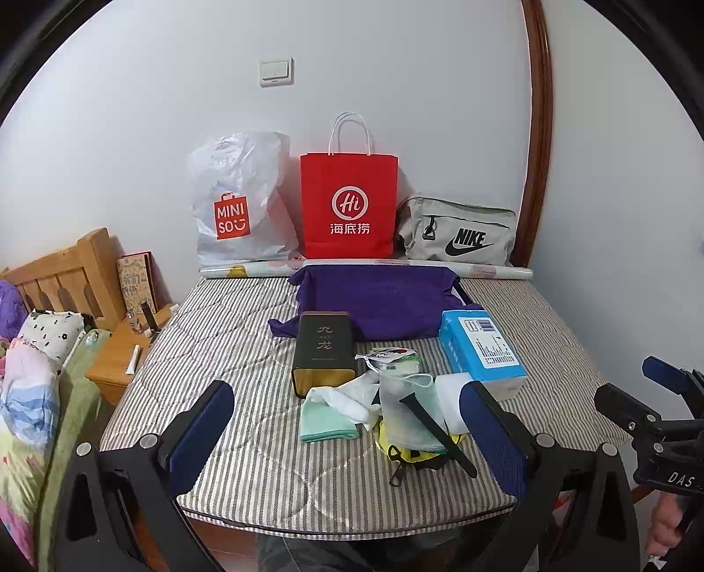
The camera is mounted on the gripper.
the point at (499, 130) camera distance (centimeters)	60
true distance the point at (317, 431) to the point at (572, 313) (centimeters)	78
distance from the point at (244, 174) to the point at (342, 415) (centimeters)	52
